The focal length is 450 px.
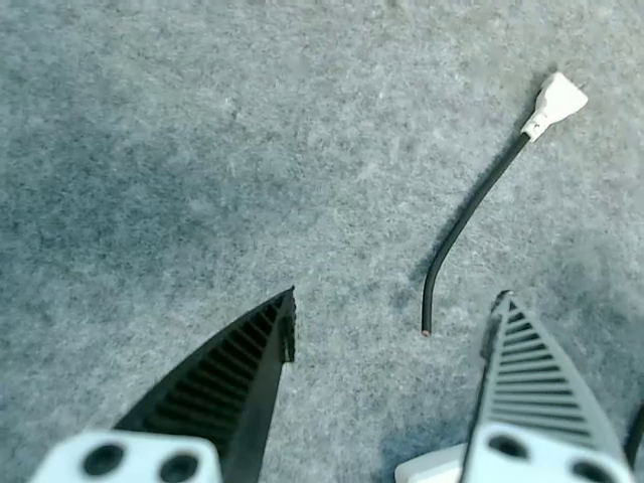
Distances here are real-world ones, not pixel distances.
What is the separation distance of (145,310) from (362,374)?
5.03 inches

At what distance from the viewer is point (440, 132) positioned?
271 millimetres

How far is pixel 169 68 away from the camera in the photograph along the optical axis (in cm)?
28.3

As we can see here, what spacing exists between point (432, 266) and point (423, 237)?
0.02 m

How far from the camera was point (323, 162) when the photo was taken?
11.03 inches

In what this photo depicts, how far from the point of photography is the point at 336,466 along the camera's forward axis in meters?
0.20

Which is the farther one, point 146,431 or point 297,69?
point 297,69

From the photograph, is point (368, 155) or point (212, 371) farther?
point (368, 155)

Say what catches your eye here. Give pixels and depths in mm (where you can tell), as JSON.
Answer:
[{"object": "white two-prong plug", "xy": [558, 102], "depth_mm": 263}, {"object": "short black cord", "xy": [468, 216]}]

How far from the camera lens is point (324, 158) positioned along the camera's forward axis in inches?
11.06

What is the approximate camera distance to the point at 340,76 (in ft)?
0.94

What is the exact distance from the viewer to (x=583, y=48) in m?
0.28

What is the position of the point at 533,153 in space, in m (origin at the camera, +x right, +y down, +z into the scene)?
(0.116, -0.047, 0.250)

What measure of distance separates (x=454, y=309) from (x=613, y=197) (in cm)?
9.8

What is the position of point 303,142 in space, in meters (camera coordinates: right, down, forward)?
(-0.012, -0.061, 0.282)

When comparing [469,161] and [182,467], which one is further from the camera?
[469,161]

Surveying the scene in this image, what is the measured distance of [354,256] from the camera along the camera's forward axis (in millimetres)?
246
